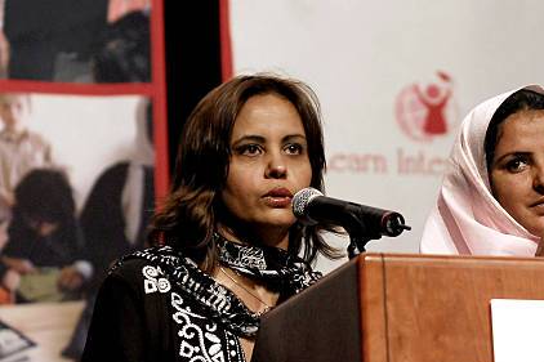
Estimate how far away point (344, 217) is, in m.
5.179
